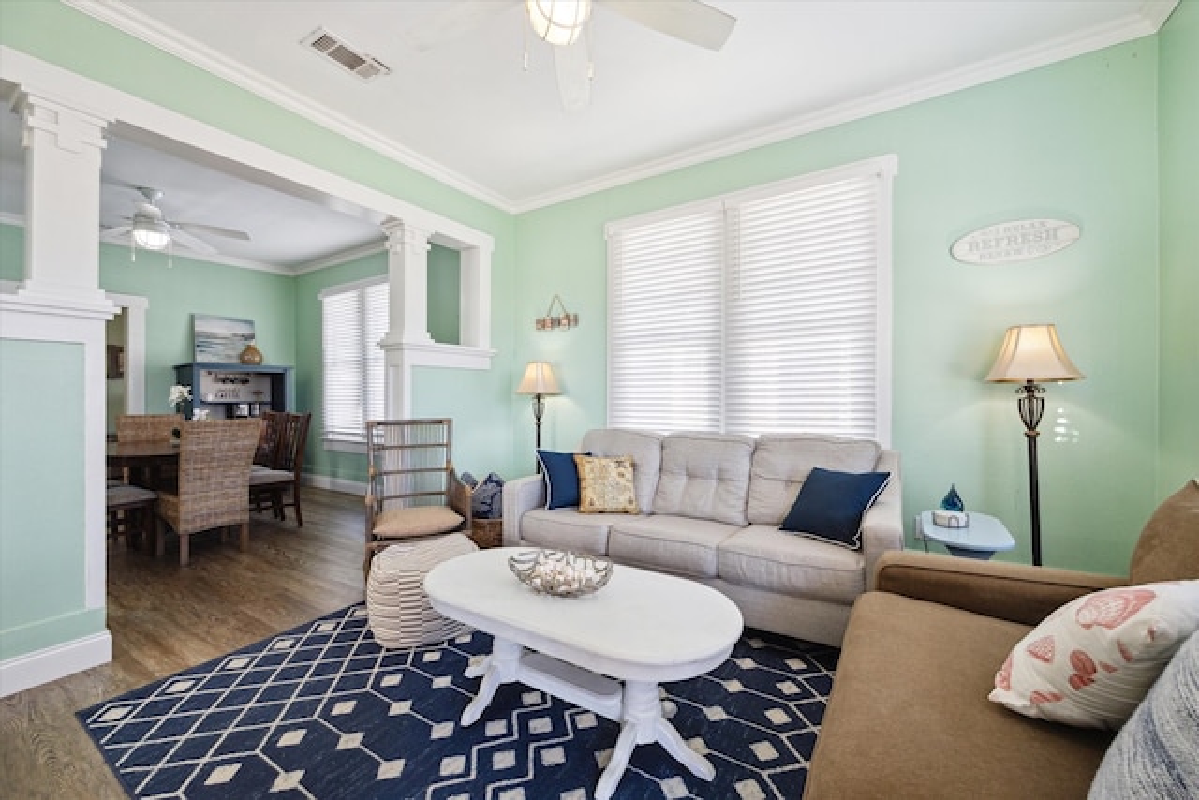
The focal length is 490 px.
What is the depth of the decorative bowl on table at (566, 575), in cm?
173.3
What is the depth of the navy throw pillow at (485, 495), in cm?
349.6
